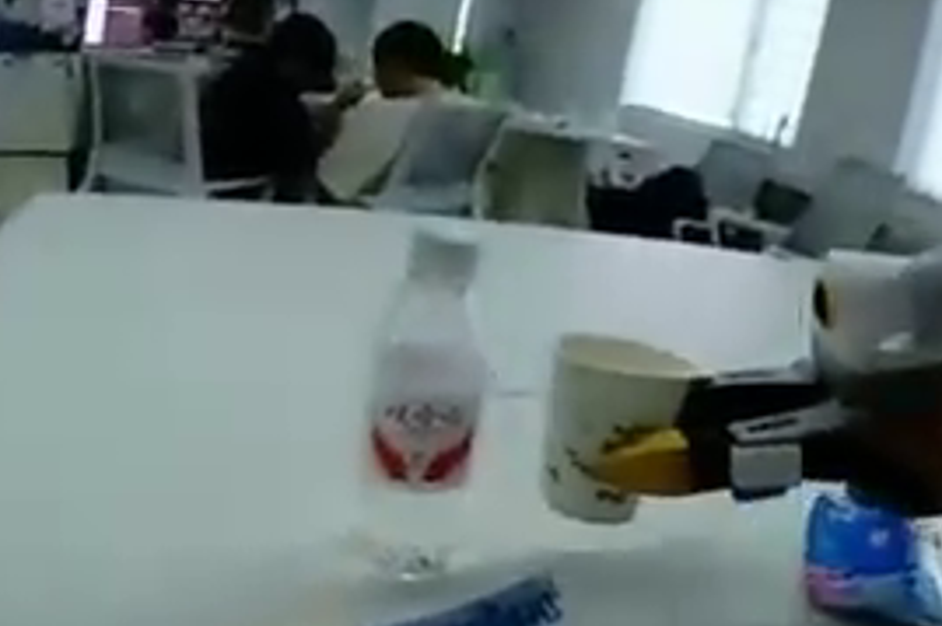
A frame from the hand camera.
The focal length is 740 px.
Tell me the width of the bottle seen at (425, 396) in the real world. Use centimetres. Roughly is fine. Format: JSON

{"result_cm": 5}

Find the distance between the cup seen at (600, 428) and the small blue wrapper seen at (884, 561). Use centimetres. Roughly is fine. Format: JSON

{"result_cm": 23}

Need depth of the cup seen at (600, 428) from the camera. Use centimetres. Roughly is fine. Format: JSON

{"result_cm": 35}

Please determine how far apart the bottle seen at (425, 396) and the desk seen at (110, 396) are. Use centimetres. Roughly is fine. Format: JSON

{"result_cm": 28}

